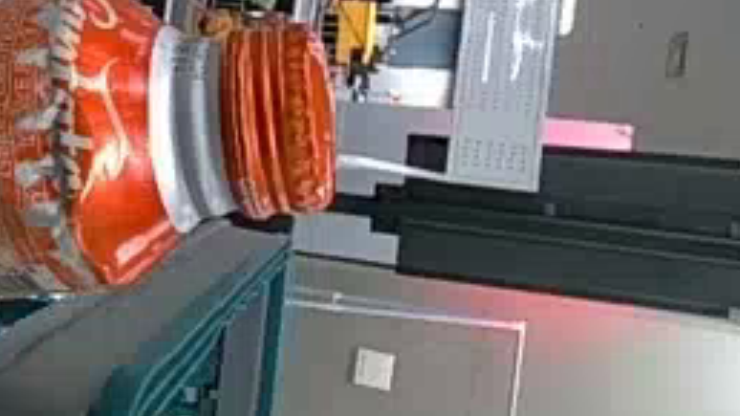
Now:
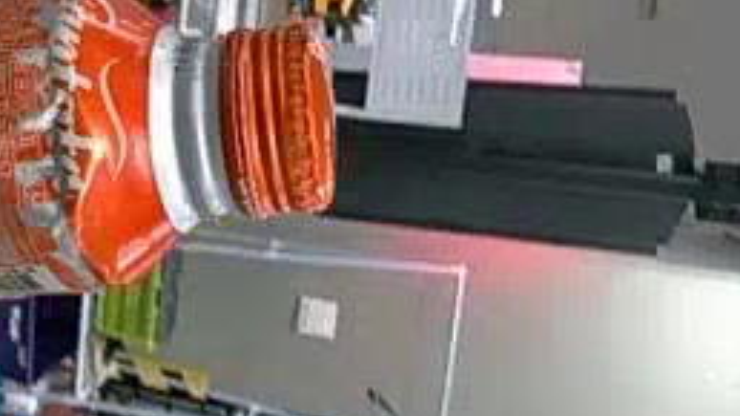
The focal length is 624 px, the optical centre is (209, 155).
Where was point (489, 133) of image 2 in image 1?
[562, 196]
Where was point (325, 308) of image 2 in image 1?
[382, 360]
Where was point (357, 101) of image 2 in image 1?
[437, 166]
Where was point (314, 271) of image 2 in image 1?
[370, 322]
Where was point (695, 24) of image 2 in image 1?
[727, 84]
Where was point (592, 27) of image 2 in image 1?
[619, 83]
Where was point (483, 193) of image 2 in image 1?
[559, 254]
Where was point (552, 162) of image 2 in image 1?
[629, 226]
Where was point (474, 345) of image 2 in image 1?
[532, 400]
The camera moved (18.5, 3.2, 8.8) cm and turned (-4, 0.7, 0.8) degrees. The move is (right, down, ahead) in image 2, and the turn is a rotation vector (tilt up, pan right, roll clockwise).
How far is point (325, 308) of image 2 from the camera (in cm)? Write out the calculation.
In image 1: (382, 360)
Lens distortion: small
Corrected for the turn = (382, 360) rotated by (4, -0.7, -0.8) degrees = (373, 310)
Parallax in x = 373 - 325 = 48 px
Pixels from centre = 373 - 209 = 164 px
Depth = (focal length × move right - pixels from centre × move ahead) / parallax = (624 × 18.5 - 164 × 8.8) / 48 = (11544 - 1443.2) / 48 = 10100.8 / 48 = 210.4 cm
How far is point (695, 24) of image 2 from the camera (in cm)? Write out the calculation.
In image 1: (727, 84)
Lens distortion: too large to triangulate
Depth by eye ≈ 293.7 cm
